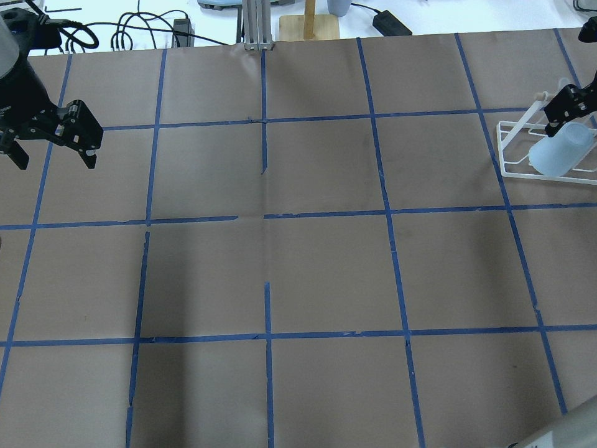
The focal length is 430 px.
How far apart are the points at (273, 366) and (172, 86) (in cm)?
68.2
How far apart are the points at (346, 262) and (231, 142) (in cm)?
36.3
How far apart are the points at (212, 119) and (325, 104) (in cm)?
25.9
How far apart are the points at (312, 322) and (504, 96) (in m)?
0.678
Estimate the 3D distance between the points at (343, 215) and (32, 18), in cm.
61.6
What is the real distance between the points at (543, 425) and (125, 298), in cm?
74.8
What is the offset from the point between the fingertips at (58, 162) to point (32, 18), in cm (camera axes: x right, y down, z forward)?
2.1, -14.0, -11.0
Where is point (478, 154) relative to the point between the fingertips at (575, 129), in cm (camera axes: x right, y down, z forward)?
-7.4, 1.3, 17.7
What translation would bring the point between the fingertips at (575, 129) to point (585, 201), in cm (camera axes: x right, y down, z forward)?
11.4, 11.5, 12.8
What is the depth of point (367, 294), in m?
0.807
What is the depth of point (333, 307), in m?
0.801
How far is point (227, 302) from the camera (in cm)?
81.3
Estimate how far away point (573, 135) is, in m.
0.743
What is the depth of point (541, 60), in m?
1.004
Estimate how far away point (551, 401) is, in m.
0.716
